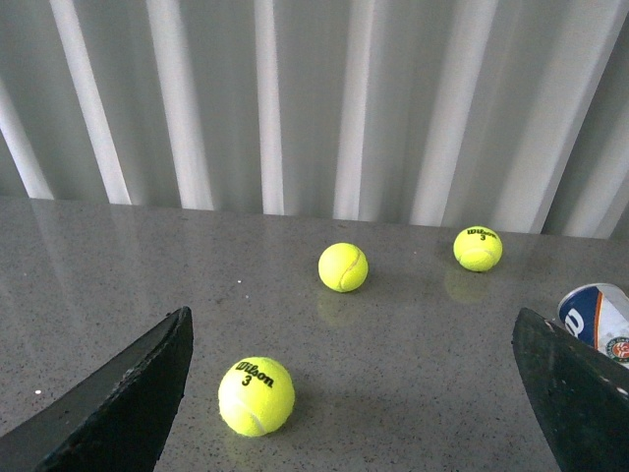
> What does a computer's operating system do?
It manages the computer's hardware and lets other programs run on it.
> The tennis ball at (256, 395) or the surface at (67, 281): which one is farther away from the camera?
The surface at (67, 281) is more distant.
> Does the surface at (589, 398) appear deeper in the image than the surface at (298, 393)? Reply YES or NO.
NO.
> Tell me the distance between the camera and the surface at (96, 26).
I'd estimate 574 millimeters.
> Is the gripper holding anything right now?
No, the gripper is open and there is nothing between its fingers.
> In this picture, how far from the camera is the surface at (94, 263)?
572 millimeters, roughly.
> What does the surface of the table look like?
It is dark grey with fine, light speckles.
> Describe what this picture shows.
Three yellow tennis balls sit on a dark speckled tabletop in front of a pale grey curtain, with a can lying at the right edge and two dark gripper fingers in the foreground.
